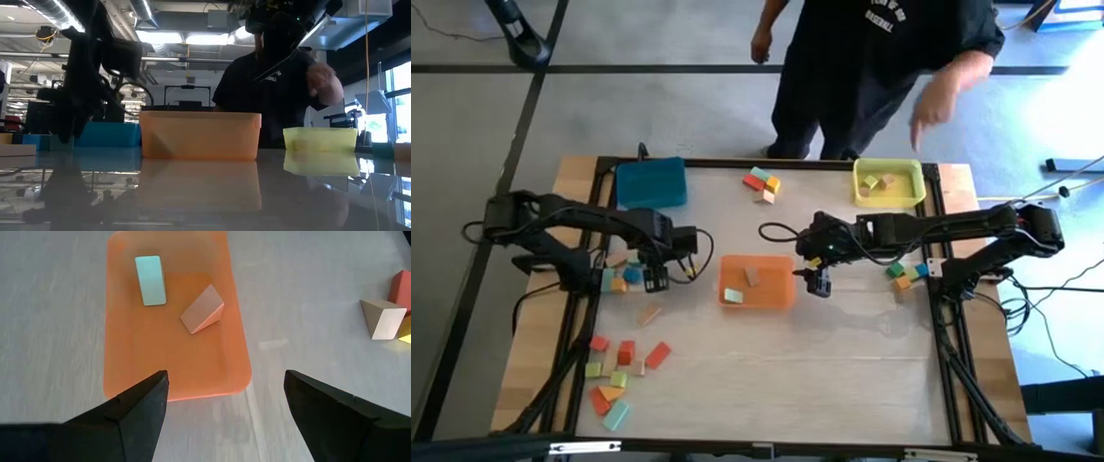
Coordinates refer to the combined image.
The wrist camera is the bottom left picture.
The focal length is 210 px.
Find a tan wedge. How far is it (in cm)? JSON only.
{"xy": [202, 309], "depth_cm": 24.5}
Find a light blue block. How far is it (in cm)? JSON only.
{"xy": [150, 280], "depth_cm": 25.2}
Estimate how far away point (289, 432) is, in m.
0.232
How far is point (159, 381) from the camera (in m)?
0.090
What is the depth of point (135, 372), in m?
0.244
